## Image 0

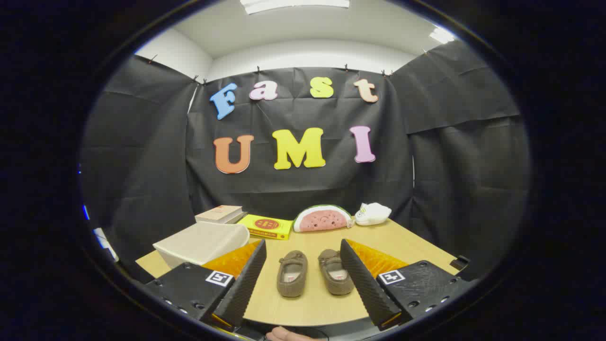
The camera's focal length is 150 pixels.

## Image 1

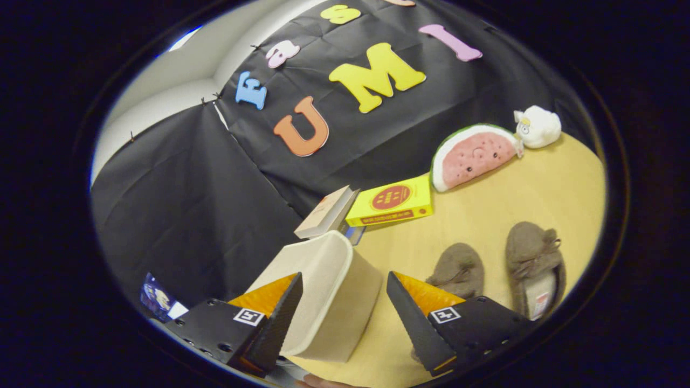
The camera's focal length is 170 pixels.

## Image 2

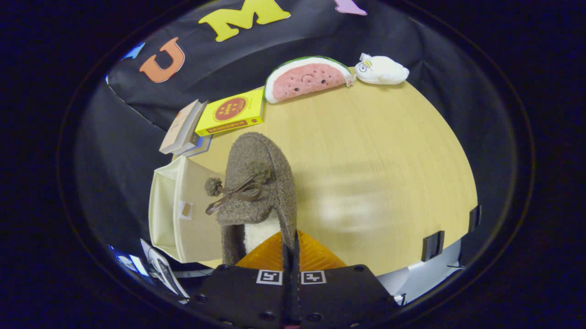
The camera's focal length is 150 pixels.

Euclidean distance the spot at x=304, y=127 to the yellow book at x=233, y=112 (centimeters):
27
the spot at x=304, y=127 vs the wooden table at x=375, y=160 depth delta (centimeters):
10
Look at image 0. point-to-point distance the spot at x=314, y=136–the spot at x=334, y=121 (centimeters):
21
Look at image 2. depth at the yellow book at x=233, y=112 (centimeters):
46
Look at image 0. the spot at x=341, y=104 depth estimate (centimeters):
111
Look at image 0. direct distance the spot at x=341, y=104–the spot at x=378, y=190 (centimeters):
84
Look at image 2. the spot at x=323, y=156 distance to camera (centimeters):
35
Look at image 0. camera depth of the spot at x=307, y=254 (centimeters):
51
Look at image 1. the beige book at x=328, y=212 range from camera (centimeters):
59
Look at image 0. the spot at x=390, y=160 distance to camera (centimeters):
107
